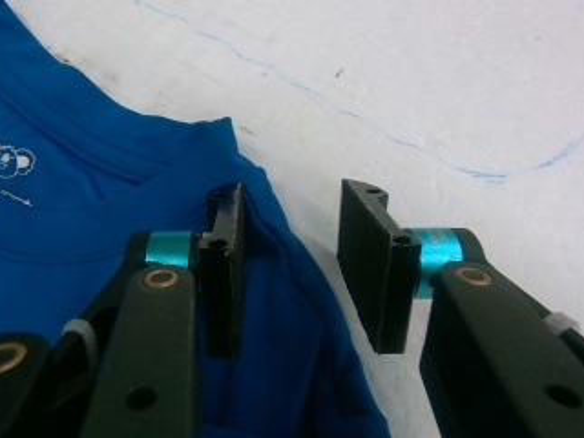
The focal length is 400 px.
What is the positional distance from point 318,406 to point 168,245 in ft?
0.153

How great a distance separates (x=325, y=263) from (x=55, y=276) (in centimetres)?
7.3

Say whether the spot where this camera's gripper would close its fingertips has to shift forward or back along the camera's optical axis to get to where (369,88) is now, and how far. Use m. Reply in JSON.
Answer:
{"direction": "forward", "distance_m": 0.025}

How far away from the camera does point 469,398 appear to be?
5.9 cm

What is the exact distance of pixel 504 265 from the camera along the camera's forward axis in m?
0.114

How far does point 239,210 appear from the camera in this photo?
0.089m

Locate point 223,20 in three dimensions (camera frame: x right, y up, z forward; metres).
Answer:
(-0.026, 0.075, 0.148)

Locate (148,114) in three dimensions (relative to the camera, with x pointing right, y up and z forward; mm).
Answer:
(-48, 35, 129)

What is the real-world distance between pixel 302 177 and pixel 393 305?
55 millimetres

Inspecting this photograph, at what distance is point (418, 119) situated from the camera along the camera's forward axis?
0.133 m

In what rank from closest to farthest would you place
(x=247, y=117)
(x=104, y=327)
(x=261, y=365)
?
(x=104, y=327), (x=261, y=365), (x=247, y=117)

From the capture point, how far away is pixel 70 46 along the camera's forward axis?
14.0cm

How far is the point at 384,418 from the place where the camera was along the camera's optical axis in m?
0.093

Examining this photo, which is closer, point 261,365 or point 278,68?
point 261,365

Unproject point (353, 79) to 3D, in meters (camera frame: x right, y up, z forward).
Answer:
(0.021, 0.048, 0.139)

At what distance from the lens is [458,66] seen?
143mm

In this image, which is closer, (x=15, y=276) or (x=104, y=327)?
(x=104, y=327)

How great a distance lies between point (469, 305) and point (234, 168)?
0.061 m

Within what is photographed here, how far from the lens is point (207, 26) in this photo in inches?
5.77

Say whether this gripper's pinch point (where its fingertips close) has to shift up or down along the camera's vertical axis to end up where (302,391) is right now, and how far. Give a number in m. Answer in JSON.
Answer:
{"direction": "down", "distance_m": 0.031}

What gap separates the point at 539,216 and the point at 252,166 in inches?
3.31

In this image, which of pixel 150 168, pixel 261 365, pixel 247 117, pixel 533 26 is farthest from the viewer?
pixel 533 26

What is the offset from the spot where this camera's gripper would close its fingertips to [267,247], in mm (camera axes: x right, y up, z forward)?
(-4, 0, -16)

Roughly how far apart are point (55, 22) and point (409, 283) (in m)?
0.159

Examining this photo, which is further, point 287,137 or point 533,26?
point 533,26

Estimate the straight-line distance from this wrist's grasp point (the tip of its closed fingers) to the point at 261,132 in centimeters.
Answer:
3.8

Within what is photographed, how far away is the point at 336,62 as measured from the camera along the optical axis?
0.464ft
